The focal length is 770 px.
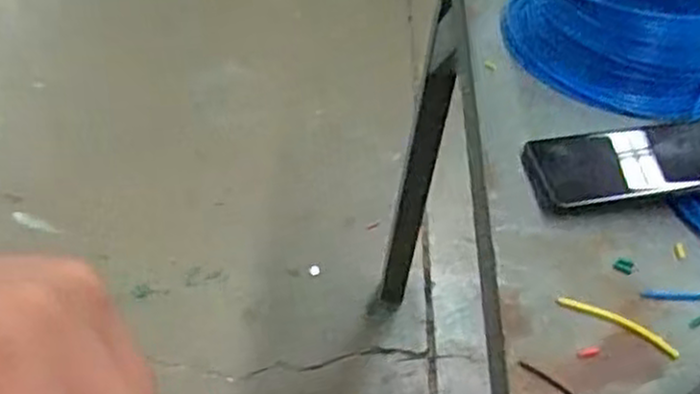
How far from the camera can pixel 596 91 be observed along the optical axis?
651 millimetres

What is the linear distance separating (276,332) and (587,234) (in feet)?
2.422

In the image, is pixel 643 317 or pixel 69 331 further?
pixel 643 317

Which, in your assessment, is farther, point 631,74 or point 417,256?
point 417,256

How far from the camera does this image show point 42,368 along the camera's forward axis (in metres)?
0.175

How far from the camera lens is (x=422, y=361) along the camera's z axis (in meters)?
1.179

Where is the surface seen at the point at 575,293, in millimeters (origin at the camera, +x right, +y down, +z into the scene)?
(144, 62, 487)

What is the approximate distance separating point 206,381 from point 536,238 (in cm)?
72.7

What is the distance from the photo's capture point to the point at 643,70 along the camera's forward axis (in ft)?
2.135

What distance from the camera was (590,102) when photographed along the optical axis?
2.111 ft

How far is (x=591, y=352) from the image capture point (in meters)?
0.454

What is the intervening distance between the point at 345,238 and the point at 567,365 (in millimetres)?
925

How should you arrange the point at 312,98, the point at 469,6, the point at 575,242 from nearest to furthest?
the point at 575,242 < the point at 469,6 < the point at 312,98

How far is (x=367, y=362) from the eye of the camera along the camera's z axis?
1163 mm

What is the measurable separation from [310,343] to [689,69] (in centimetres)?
71.5

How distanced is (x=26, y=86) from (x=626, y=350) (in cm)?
130.1

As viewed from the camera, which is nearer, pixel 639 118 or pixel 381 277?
pixel 639 118

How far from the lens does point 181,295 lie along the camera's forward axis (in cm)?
123.7

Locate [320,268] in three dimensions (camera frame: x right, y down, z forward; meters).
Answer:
(-0.049, 0.119, 1.278)

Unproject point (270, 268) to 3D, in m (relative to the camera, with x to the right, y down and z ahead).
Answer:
(-0.130, 0.117, 1.254)

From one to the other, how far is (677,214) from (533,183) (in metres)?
0.103

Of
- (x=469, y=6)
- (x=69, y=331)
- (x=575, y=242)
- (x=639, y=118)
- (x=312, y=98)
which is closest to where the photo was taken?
(x=69, y=331)

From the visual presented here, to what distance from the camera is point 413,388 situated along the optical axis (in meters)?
1.142
